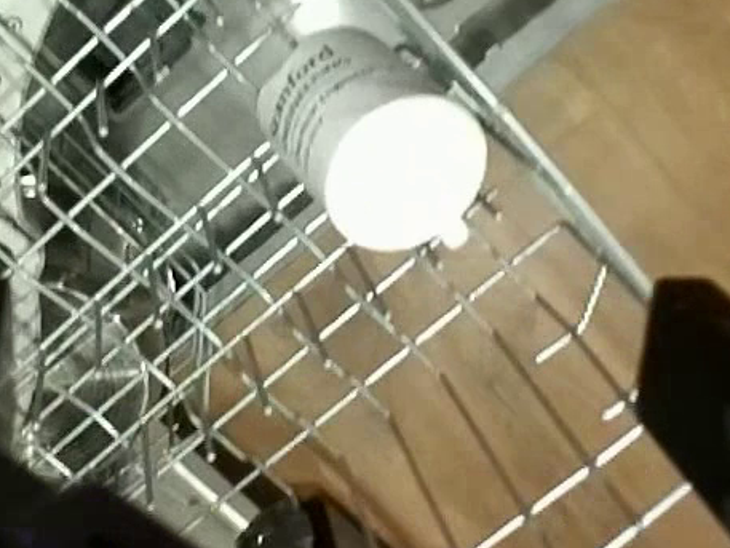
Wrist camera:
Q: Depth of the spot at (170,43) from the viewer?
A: Approx. 25.2 inches
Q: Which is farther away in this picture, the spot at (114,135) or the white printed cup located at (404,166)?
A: The spot at (114,135)
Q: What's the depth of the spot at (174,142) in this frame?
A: Approx. 25.8 inches
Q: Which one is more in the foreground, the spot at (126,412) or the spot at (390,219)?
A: The spot at (390,219)
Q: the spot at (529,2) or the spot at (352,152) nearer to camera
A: The spot at (352,152)
